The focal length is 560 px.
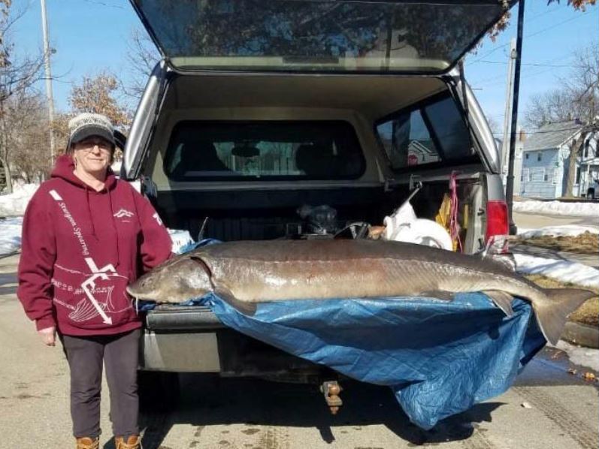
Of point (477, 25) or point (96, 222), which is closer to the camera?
point (96, 222)

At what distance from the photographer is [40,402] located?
402cm

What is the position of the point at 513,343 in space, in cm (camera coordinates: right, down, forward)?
(114, 63, 297)

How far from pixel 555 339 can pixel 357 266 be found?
3.42 feet

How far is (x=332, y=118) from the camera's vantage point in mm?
5535

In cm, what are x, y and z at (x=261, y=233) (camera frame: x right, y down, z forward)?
(-35, 8, 526)

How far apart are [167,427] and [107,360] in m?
0.97

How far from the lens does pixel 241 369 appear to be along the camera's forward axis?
114 inches

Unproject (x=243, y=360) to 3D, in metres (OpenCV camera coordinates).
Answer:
(-0.29, 0.71, 2.89)

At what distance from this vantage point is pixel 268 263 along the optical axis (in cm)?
282

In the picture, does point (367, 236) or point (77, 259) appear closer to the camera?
point (77, 259)

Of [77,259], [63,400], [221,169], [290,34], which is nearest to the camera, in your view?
[77,259]

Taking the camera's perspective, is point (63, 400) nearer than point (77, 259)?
No

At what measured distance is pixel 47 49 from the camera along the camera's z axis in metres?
17.2

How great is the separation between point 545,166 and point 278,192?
52535 mm

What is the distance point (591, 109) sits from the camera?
41594 mm

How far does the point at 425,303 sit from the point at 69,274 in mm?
1702

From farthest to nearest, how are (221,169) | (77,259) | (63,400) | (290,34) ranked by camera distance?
(221,169) → (63,400) → (290,34) → (77,259)

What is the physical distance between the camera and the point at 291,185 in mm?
5305

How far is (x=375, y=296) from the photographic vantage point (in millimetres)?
2799

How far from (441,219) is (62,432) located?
290cm

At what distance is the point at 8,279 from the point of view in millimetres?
9305

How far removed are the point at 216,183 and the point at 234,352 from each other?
2574 mm
